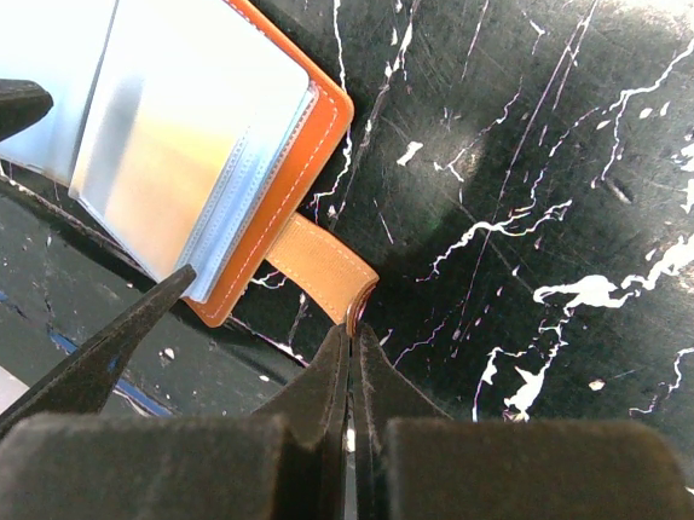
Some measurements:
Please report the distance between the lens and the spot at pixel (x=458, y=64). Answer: Around 12.1 cm
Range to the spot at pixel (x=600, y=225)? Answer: Around 12.0 cm
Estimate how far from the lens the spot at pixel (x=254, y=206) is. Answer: Around 14.9 cm
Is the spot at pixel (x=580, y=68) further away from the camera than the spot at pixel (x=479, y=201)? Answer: No
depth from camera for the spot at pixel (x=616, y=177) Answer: Around 11.5 cm
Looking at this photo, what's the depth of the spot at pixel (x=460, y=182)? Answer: Around 13.2 cm
